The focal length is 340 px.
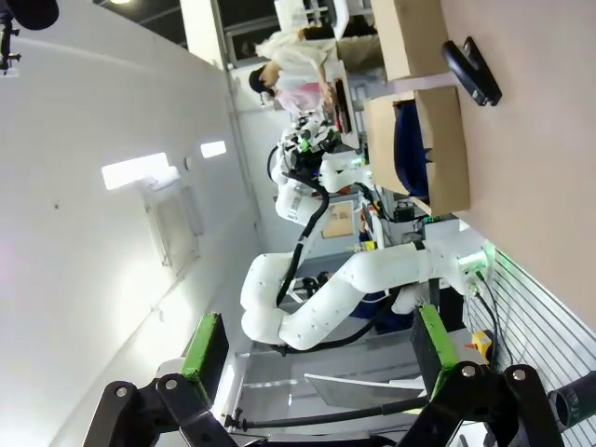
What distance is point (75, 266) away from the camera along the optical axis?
1741 mm

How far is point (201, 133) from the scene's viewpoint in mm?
4122

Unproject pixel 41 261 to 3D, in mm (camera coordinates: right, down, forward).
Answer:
(-1390, 162, 1468)

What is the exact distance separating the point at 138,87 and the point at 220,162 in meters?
2.001

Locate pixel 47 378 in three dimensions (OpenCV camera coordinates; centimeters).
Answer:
(-130.2, 76.7, 130.6)

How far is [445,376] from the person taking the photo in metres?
0.096

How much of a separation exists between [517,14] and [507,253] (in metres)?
0.363

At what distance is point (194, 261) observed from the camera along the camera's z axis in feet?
11.022

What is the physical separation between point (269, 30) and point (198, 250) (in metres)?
4.276

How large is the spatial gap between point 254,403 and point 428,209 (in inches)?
135.30

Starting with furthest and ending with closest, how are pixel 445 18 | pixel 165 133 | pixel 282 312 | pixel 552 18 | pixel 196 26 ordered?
1. pixel 196 26
2. pixel 165 133
3. pixel 282 312
4. pixel 445 18
5. pixel 552 18

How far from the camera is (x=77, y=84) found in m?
1.879

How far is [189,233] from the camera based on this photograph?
3.378 m

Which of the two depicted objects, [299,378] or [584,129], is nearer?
[584,129]

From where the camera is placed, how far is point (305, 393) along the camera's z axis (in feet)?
11.542

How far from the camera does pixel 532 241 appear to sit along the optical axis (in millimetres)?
397

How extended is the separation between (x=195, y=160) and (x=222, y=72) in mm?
2448

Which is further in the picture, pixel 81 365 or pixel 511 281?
pixel 81 365

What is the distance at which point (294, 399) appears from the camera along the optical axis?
11.332ft

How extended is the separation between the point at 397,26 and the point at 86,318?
6.887 ft

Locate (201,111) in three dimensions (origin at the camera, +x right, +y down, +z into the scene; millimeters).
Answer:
(-1289, -1608, 4236)

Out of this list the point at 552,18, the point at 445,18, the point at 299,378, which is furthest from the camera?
the point at 299,378

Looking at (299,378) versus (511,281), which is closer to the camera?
(511,281)
